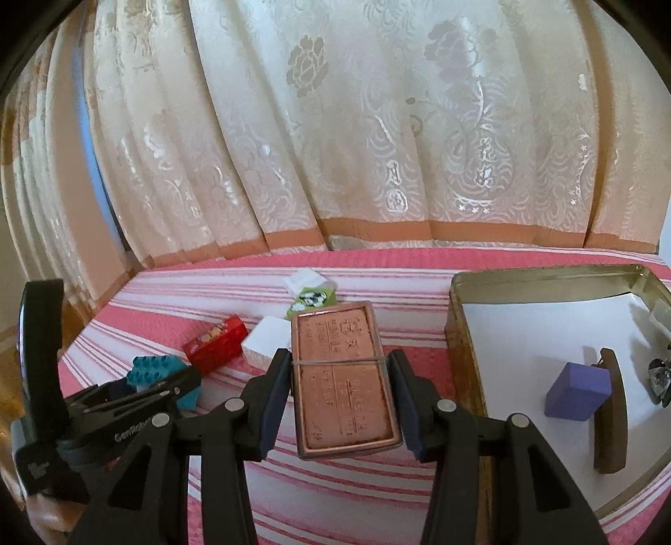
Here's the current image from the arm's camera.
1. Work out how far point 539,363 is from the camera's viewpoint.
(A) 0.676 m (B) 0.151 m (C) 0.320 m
(B) 0.151 m
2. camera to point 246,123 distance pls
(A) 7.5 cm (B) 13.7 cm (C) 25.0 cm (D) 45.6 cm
(C) 25.0 cm
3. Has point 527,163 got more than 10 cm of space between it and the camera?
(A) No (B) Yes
(B) Yes
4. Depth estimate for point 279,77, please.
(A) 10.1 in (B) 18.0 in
(A) 10.1 in
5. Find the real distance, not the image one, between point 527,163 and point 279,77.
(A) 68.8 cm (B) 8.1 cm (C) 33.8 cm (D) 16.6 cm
(C) 33.8 cm
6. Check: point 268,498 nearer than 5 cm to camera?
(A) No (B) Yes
(A) No
